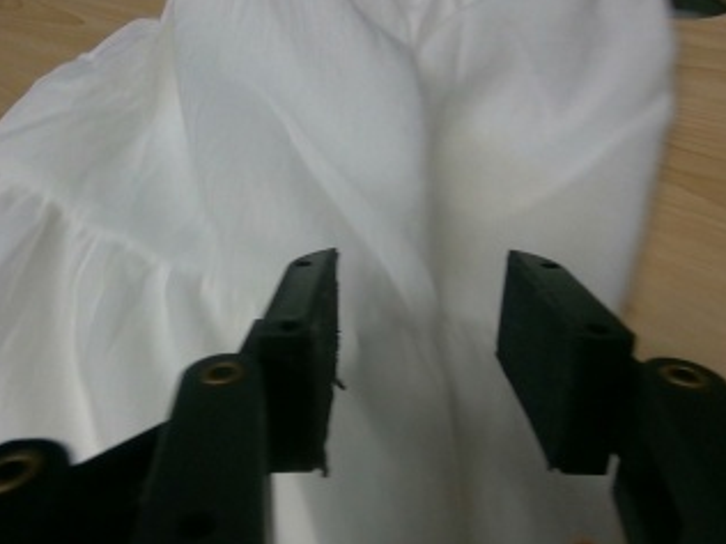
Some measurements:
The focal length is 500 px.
For this image, determine the depth of the point at (485, 148). Use cm. 19
Any idea how far the point at (143, 416) is from the point at (116, 473)? Use cm. 9
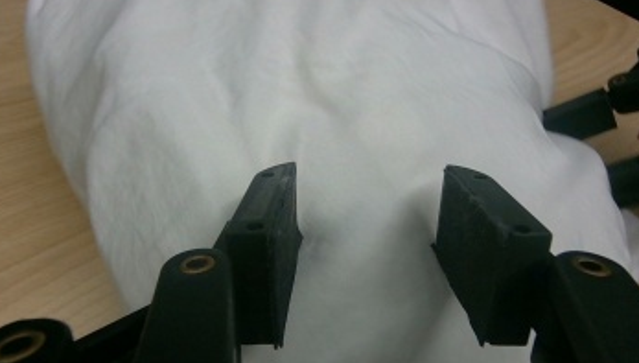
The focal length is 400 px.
For this image, determine the depth of the point at (547, 244). Use cm. 7
Any idea how far the point at (330, 345) is from the point at (547, 244)? Use cm. 6
